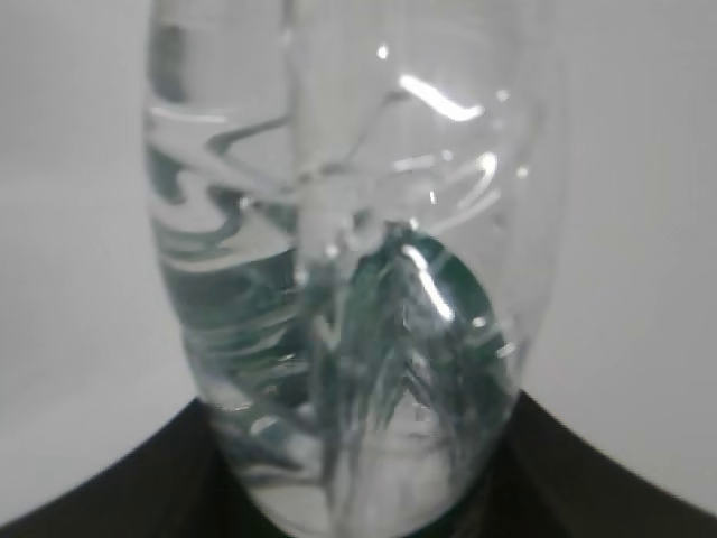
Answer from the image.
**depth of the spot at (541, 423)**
Approx. 8.5 cm.

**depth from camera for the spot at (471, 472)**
Approx. 9.8 cm.

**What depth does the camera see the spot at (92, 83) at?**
Approx. 26.0 cm.

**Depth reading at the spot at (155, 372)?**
Approx. 31.8 cm.

